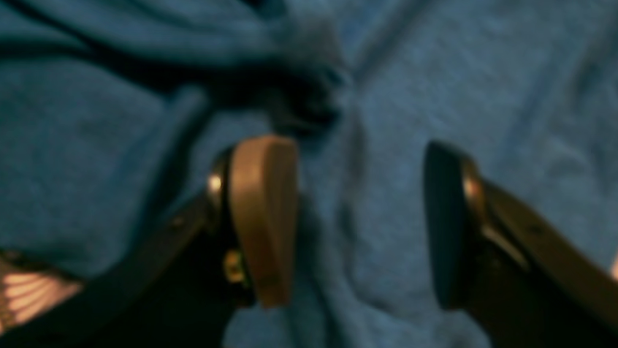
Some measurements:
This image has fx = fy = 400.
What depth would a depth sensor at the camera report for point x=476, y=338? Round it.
17 centimetres

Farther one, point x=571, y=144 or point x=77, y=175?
Point x=571, y=144

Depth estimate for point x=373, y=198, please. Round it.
16 centimetres

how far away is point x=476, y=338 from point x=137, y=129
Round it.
16 centimetres

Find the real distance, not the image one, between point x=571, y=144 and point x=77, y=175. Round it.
21 centimetres

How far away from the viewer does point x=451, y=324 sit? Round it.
17 centimetres

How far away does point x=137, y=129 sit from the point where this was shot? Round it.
15 centimetres

